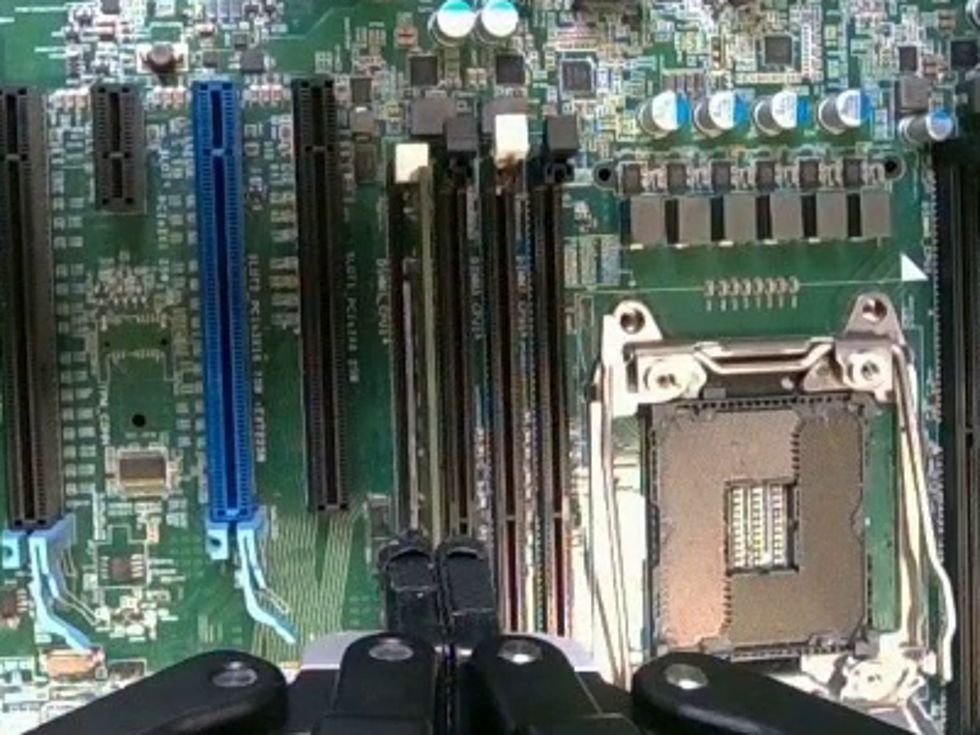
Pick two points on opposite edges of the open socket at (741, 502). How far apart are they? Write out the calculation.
True size ≈ 7.8 cm
Opposite edges: (590, 507), (927, 496)
Size in pixels = √((927 - 590)² + (507 - 496)²) = 337 px
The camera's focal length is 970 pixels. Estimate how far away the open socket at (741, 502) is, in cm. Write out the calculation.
Distance = focal length · true size / size in pixels = 970 · 7.8 / 337 = 22.5 cm
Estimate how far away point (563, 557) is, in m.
0.21
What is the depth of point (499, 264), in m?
0.21
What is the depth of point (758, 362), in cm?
21.1
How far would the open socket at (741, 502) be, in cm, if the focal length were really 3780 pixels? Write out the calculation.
Distance = focal length · true size / size in pixels = 3780 · 7.8 / 337 = 87.5 cm
